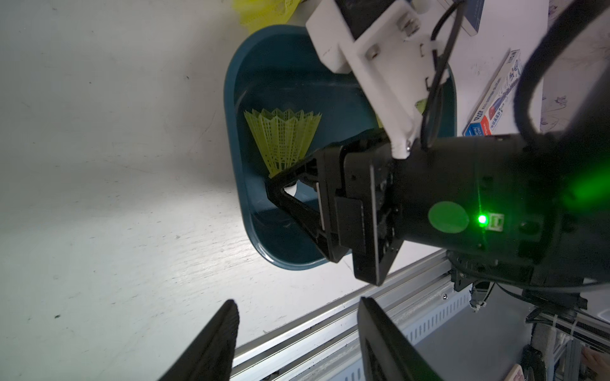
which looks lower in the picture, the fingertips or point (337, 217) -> In the picture, the fingertips appear lower than point (337, 217).
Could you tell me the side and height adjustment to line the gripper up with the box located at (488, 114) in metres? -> That's 0.313m right and 0.030m up.
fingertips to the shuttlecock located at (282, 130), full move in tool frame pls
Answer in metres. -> You'd move 0.015m left, 0.049m up and 0.112m forward.
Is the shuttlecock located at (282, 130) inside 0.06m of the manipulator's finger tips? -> No
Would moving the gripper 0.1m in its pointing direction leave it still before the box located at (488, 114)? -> Yes
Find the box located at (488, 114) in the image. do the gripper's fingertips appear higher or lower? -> The gripper's fingertips are lower in the image.
